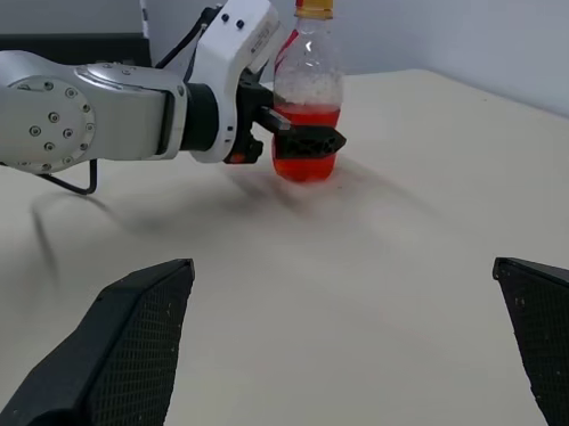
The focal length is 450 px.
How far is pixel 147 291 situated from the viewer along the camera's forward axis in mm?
78

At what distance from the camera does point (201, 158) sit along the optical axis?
371 mm

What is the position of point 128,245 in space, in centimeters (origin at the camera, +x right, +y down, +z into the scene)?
(-11.6, 2.4, 33.6)

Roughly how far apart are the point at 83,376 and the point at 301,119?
34.1 cm

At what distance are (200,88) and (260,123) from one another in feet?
0.196

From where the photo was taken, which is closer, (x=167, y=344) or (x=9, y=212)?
(x=167, y=344)

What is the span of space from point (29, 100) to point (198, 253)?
14.3 centimetres

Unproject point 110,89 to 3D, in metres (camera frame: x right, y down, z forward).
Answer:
(-0.109, -0.077, 0.287)

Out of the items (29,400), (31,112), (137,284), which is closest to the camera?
(29,400)

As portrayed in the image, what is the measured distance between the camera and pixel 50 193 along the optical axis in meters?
0.394

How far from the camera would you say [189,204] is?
0.392m

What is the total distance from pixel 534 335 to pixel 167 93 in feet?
0.927

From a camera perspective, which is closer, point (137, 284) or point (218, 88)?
point (137, 284)

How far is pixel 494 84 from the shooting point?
777 millimetres

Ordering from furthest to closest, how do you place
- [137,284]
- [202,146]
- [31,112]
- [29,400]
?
[202,146] > [31,112] > [137,284] > [29,400]

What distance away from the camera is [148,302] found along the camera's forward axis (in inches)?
3.03

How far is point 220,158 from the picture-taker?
0.367 m

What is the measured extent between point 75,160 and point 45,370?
0.840 ft

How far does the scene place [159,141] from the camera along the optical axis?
12.90 inches

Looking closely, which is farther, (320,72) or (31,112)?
(320,72)

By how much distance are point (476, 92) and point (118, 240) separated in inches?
26.08

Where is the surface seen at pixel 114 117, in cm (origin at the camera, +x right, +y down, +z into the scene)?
(-11.0, -6.1, 29.6)

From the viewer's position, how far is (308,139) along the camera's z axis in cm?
38.0
